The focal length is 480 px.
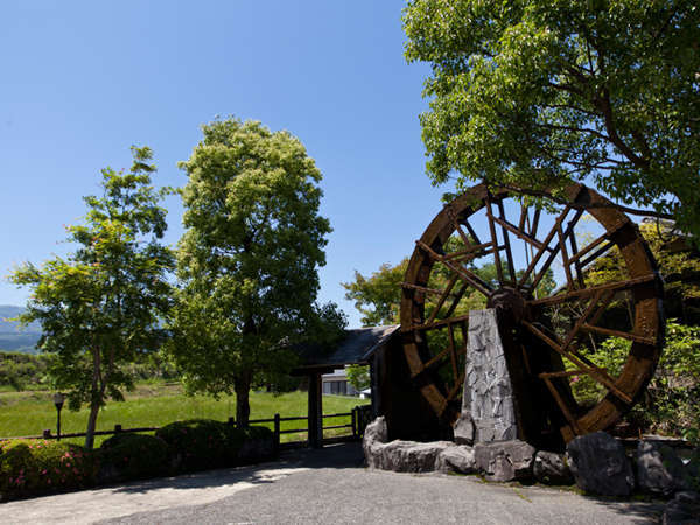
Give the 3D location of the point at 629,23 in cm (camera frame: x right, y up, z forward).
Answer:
(303, 258, 518)

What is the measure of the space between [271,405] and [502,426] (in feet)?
66.2

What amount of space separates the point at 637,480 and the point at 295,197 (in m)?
9.67

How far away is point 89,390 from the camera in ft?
31.3

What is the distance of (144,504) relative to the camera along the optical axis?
6.78 metres

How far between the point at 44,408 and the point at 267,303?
1455 cm

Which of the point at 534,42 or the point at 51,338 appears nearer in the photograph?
the point at 534,42

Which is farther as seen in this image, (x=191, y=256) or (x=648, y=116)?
(x=191, y=256)

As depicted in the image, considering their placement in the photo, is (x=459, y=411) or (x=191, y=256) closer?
(x=459, y=411)

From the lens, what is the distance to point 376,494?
658 cm

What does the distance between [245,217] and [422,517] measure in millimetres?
8776

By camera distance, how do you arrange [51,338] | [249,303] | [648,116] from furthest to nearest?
[249,303]
[51,338]
[648,116]

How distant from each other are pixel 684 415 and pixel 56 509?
35.1 feet

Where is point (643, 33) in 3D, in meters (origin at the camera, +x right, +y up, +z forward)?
(3.18, 2.48, 5.18)

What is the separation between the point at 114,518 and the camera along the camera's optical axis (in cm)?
589

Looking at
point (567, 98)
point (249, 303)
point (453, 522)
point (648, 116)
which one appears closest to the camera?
point (453, 522)

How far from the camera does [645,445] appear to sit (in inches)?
243

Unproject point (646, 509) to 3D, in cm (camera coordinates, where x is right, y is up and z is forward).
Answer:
(341, -283, 549)

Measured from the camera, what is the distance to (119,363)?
33.7ft

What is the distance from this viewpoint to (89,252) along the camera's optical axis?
10.0m

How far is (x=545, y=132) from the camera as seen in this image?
21.5 feet

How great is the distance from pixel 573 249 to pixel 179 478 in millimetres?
8915

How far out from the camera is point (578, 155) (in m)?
6.64
